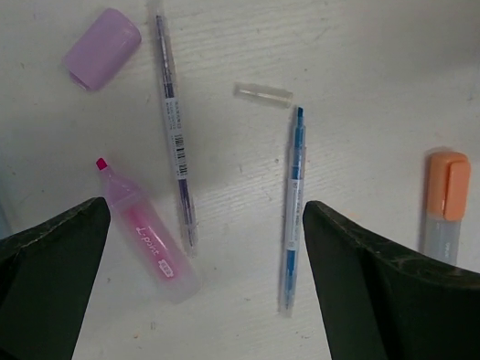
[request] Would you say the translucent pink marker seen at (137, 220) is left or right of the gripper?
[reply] left
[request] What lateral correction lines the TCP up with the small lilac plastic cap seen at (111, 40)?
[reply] left: 50 mm
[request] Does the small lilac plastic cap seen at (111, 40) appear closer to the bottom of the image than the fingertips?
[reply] no
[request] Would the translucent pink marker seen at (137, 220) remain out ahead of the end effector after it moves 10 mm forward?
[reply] yes
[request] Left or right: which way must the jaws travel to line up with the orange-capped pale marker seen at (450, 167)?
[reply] right
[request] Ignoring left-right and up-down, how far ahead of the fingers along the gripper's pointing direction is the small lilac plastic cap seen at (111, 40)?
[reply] 86 mm
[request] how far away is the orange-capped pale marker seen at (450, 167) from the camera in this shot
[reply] 234 mm
